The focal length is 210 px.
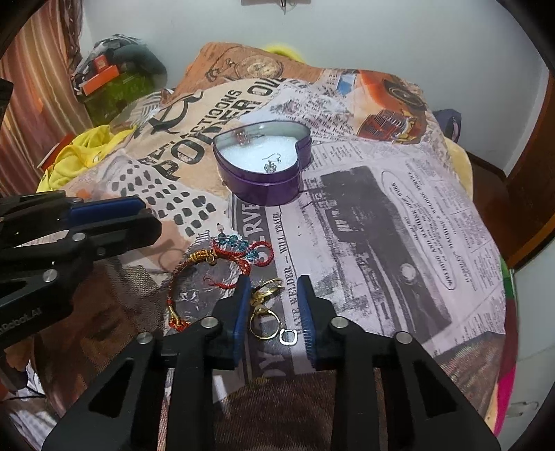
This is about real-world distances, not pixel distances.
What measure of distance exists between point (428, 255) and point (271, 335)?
132 millimetres

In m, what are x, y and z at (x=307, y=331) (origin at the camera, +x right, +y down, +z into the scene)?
(0.015, 0.042, 0.081)

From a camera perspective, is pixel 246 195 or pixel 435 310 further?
pixel 246 195

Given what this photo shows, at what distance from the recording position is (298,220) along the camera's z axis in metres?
0.165

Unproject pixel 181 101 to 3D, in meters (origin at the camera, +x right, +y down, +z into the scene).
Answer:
(-0.146, -0.211, 0.283)

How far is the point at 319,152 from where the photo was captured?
0.224 m

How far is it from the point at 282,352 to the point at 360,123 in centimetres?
30.4

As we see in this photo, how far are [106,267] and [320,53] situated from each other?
142.6 cm

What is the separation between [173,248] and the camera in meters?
0.155

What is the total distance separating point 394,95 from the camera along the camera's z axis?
428 mm

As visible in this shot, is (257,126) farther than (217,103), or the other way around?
(217,103)

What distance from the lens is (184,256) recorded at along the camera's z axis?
15.3cm

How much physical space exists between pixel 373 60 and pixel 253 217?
1.374 metres

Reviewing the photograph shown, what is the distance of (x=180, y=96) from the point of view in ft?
1.504

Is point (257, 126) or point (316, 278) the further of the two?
point (257, 126)

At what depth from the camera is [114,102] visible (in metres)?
0.997

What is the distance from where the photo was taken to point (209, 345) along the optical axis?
0.218 feet

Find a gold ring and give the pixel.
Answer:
[264, 324]
